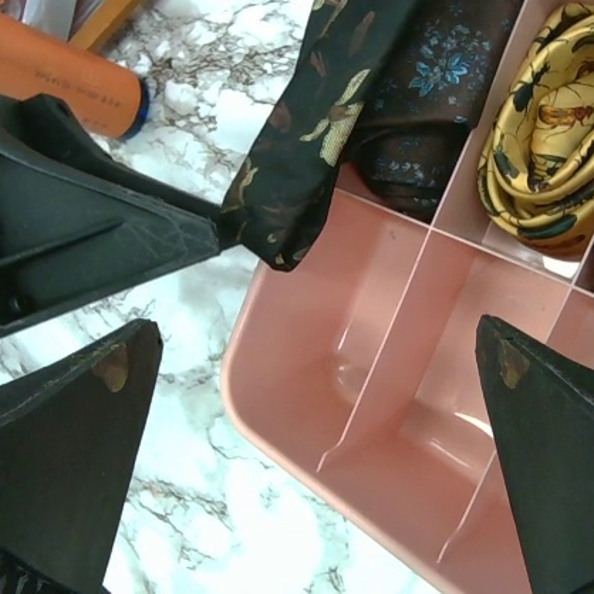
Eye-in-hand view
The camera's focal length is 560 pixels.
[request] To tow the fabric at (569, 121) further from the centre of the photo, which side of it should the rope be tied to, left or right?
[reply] right
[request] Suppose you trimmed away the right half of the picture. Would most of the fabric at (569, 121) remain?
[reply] no
